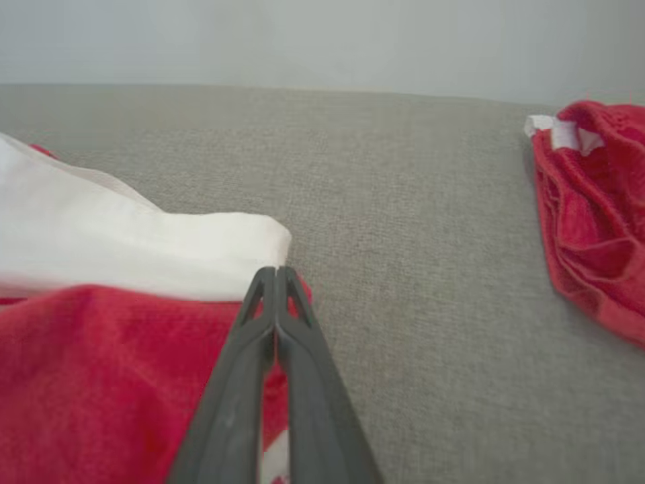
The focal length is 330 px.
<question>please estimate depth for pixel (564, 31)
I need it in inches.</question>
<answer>13.6 inches</answer>
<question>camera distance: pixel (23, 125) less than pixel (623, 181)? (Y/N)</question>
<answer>N</answer>
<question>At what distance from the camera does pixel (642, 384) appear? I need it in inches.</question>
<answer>4.8 inches</answer>
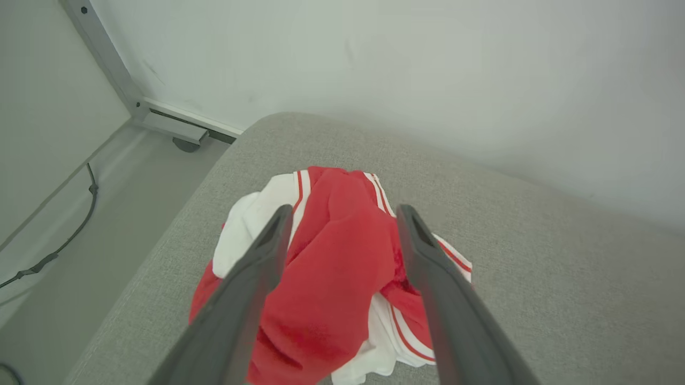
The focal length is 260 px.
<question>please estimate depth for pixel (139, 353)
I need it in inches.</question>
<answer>7.2 inches</answer>
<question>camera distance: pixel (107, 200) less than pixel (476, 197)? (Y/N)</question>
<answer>N</answer>
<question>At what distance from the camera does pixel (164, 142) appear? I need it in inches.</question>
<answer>25.7 inches</answer>
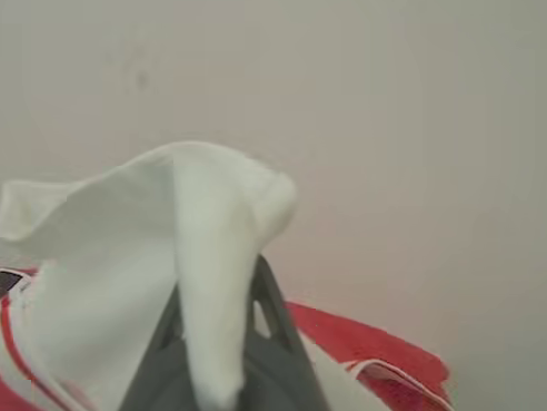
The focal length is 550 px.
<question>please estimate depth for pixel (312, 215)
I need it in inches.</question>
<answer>13.3 inches</answer>
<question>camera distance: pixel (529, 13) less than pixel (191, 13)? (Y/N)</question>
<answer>Y</answer>
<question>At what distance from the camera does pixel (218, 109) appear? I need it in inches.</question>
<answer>13.4 inches</answer>
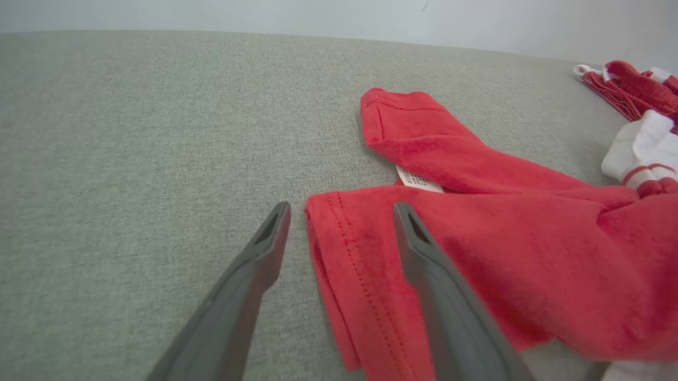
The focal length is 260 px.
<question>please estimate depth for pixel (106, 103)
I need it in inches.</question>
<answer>6.3 inches</answer>
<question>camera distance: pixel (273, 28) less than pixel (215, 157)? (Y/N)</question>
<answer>N</answer>
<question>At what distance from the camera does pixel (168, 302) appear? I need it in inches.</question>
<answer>4.0 inches</answer>
